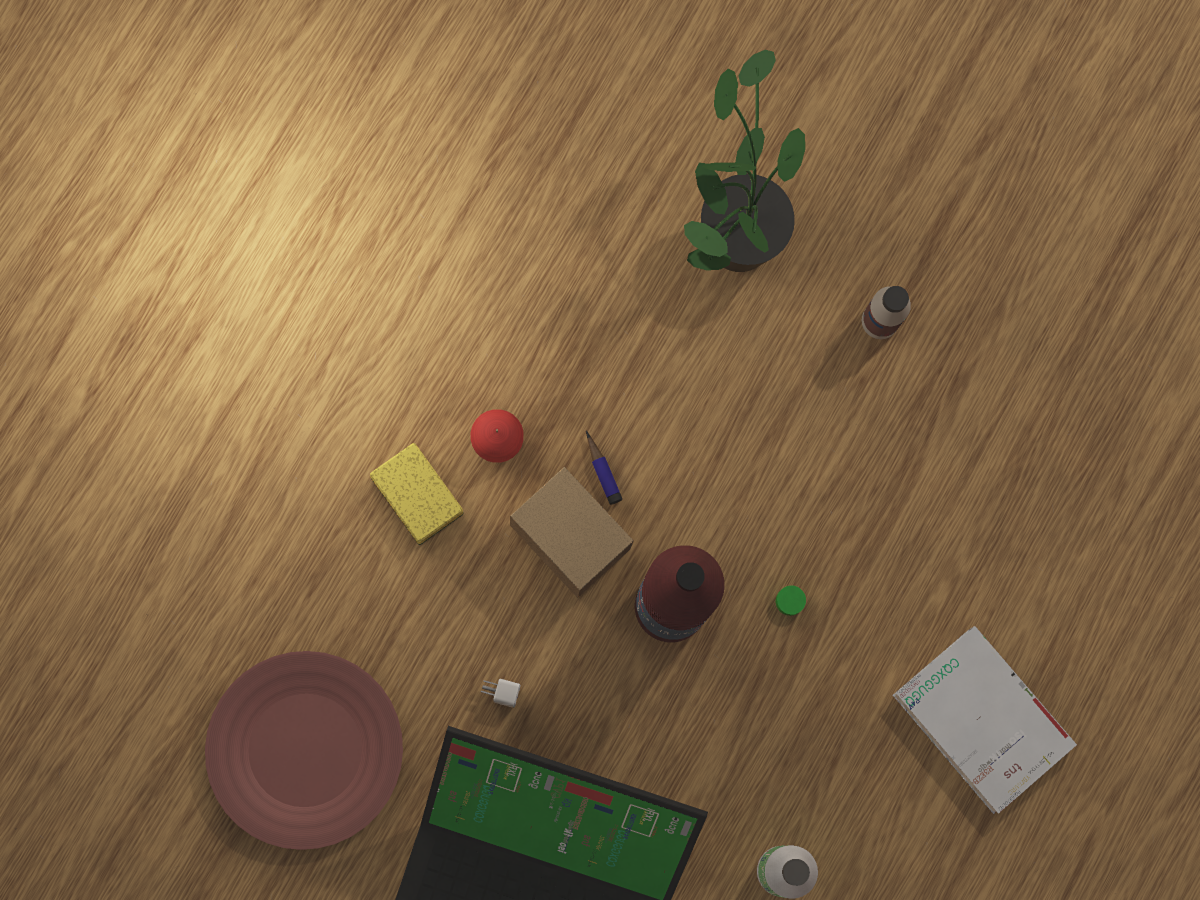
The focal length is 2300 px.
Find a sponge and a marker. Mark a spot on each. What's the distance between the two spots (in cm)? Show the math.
Sponge: at (416, 493), depth: about 277.2 cm
Marker: at (604, 473), depth: about 279.6 cm
Gap in the image plane: about 22.8 cm
Depth gap = 279.6 - 277.2 = 2.4 cm
Straight-line distance = sqrt(gap in the image plane^2 + depth gap^2) = sqrt(22.8^2 + 2.4^2) = 22.9 cm
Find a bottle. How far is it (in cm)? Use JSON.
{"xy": [787, 871], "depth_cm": 260.0}
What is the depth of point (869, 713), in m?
2.776
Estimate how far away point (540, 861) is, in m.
2.713
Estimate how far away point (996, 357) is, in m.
2.858
